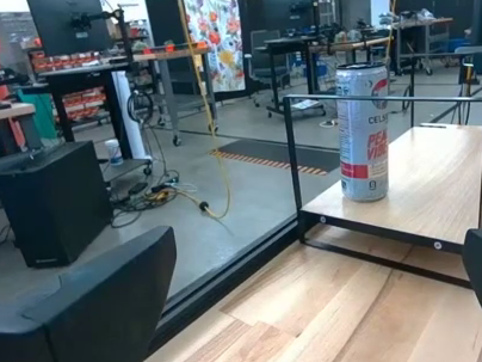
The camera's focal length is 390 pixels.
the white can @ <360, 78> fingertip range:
33 cm.
